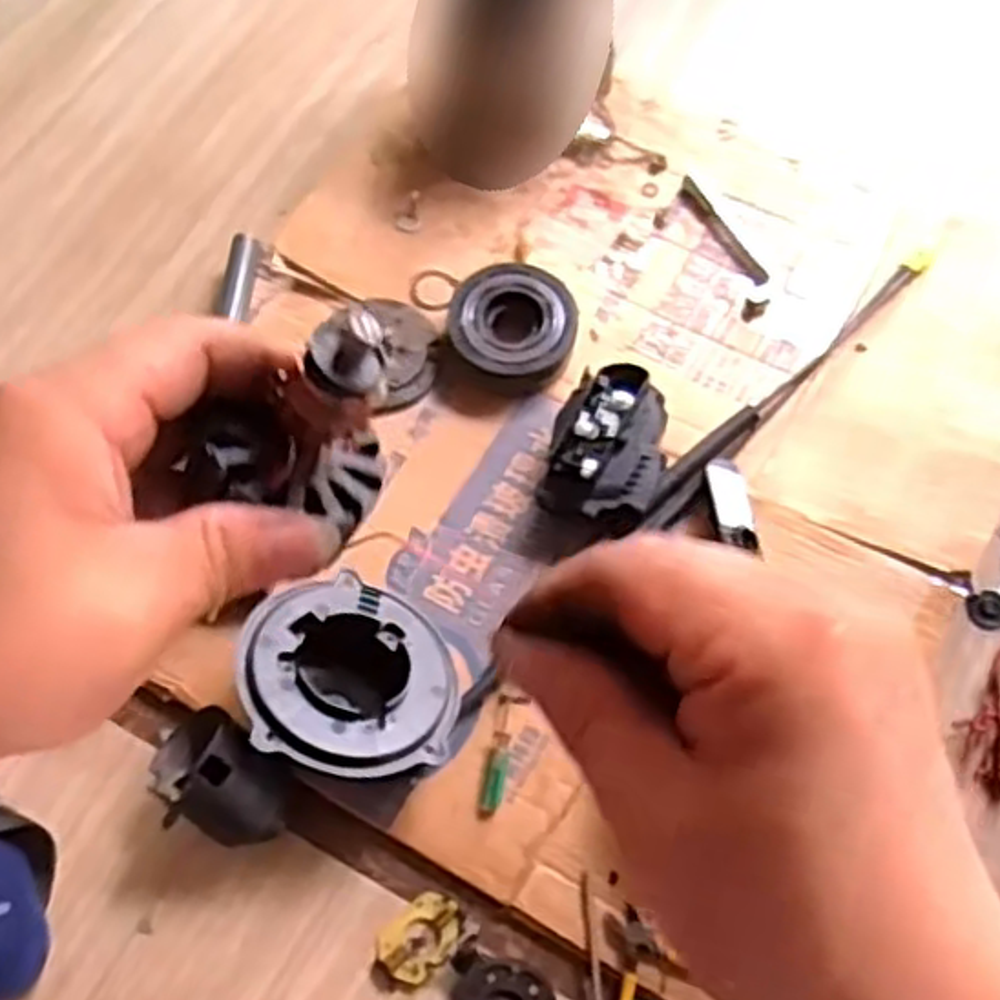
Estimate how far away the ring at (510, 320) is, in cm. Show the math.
Edge pixels: (444, 325), (578, 325)
Physical size ≈ 11.0 cm
Size in the image = 578 - 444 = 134 px
Focal length ≈ 1080 px
Depth = focal length * physical size / size in the image = 1080 * 11.0 / 134 = 88.7 cm
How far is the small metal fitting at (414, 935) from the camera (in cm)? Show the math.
Edge pixels: (459, 901), (384, 981)
Physical size ≈ 7.6 cm
Size in the image = sqrt((459 - 384)^2 + (981 - 901)^2) = 110 px
Depth = focal length * physical size / size in the image = 1080 * 7.6 / 110 = 74.6 cm
